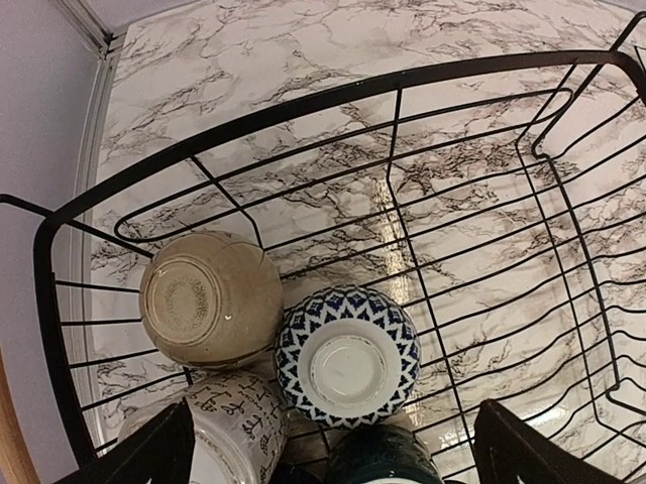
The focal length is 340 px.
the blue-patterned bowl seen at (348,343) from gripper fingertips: 12.0cm.
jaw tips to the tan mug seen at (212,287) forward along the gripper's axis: 11.8cm.
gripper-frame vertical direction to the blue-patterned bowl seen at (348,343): Down.
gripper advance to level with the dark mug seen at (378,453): 5.8cm.
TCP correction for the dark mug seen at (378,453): 3.1cm to the right and 11.5cm down.
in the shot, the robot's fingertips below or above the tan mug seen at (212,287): Below.
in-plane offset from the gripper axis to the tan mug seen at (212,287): 7.7cm to the left and 2.3cm down.
